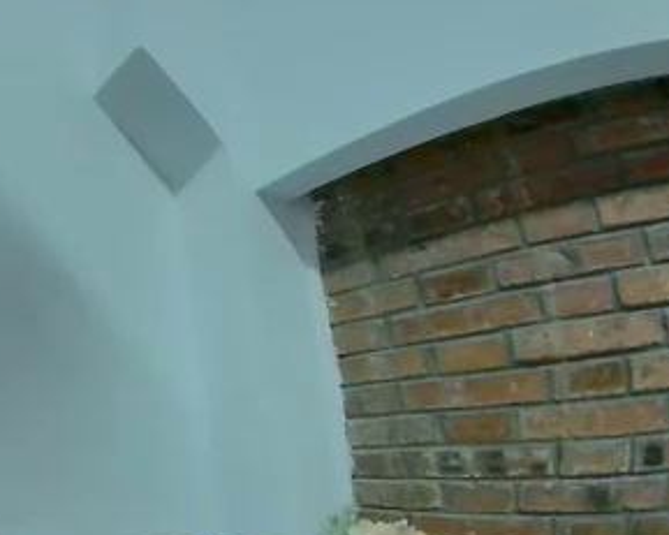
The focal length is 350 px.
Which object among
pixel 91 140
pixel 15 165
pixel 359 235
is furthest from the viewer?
pixel 359 235

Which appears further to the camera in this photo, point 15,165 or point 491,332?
point 491,332

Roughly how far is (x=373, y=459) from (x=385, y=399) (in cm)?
11.6

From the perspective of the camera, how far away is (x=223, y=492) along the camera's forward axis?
0.494 m

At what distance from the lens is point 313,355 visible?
24.50 inches

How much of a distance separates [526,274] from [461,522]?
41.4 cm

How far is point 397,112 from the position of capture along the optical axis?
0.542 metres

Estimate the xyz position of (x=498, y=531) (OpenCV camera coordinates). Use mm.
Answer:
(304, 401, 479)

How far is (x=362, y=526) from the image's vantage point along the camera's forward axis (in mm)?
463

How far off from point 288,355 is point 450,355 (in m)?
0.270

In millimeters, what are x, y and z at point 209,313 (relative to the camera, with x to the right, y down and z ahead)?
(-209, 73, 568)

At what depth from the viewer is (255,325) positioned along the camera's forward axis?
0.525m

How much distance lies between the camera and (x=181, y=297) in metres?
0.583

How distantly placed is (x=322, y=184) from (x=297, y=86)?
0.575 feet

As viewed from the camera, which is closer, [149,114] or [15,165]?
[15,165]

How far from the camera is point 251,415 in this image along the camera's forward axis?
0.501 meters

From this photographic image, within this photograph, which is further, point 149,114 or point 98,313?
point 149,114

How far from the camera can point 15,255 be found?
34.4 cm

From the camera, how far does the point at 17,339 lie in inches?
12.20

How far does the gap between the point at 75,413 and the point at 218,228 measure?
37.9 cm

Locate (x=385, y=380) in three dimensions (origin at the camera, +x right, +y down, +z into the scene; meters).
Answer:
(0.097, 0.197, 0.623)

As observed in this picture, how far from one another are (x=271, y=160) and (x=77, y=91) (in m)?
0.376

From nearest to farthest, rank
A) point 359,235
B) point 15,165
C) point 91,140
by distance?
point 15,165, point 91,140, point 359,235
